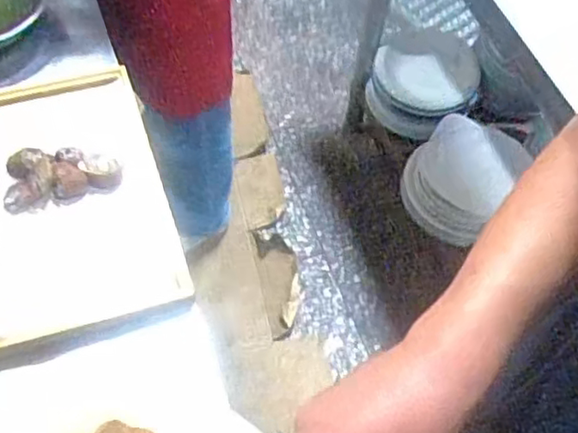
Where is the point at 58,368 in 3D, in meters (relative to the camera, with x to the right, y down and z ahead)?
(-0.217, 0.143, 0.598)

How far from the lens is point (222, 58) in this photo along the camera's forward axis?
51.55 inches

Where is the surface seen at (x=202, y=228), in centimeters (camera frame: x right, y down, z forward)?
(-19.6, 2.8, 146.5)

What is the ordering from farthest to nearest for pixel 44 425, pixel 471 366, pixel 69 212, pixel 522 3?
pixel 522 3 → pixel 69 212 → pixel 44 425 → pixel 471 366

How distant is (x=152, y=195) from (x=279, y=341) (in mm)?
734

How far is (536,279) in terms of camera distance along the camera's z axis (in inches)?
15.59

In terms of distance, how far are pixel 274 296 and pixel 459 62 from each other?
73.1 centimetres

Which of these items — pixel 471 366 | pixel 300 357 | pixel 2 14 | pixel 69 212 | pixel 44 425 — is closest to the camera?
pixel 471 366

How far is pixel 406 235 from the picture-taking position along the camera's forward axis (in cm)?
153.5

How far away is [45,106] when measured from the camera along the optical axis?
0.768 m

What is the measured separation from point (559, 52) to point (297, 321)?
0.747 metres

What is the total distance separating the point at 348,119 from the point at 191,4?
43.1cm

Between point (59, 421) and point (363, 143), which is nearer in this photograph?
point (59, 421)

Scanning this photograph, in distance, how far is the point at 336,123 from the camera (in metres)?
1.436

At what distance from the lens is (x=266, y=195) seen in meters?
1.478

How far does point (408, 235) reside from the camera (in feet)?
5.034

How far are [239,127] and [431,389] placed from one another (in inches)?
41.34

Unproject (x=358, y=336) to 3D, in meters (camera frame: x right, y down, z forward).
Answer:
(0.154, 0.267, 1.438)

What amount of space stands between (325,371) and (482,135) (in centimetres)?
60.3

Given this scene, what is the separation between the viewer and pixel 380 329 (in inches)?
57.40

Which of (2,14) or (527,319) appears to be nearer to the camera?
(527,319)

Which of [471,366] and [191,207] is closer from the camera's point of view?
[471,366]

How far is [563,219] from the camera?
40.1 centimetres
